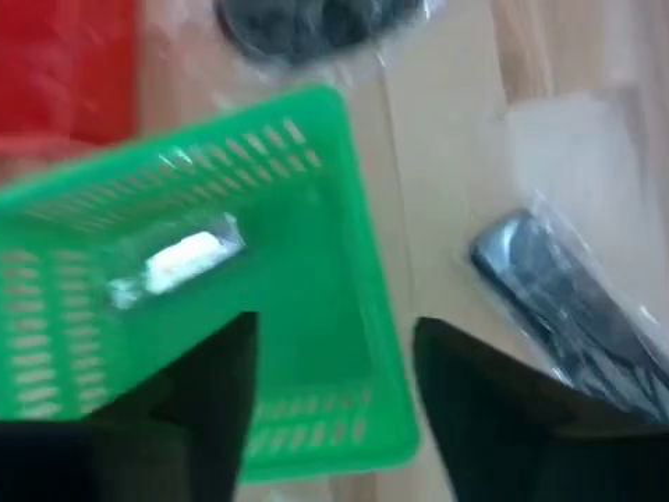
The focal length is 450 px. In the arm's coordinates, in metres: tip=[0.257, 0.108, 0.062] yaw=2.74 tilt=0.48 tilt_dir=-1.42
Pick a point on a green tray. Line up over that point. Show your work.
Green tray: at (259, 166)
Going straight down, the gripper lands at: (368, 309)
Offset right in the picture: about -0.040 m
Offset up in the picture: about 0.055 m
Picture right, in the arm's axes = (cos(yaw), sin(yaw)) = (cos(2.74), sin(2.74)) = (-0.920, 0.391)
Picture up, in the arm's axes = (-sin(yaw), cos(yaw)) = (-0.391, -0.920)
Move = offset right * picture right + offset up * picture up = -0.040 * (-0.920, 0.391) + 0.055 * (-0.391, -0.920) = (0.015, -0.066) m
New position = tip + move = (0.257, 0.108) + (0.015, -0.066) = (0.272, 0.042) m
Distance to move = sqrt(0.015^2 + (-0.066)^2) = 0.068 m
Lined up before the move (within 0.02 m)? 0.068 >= 0.02, so no
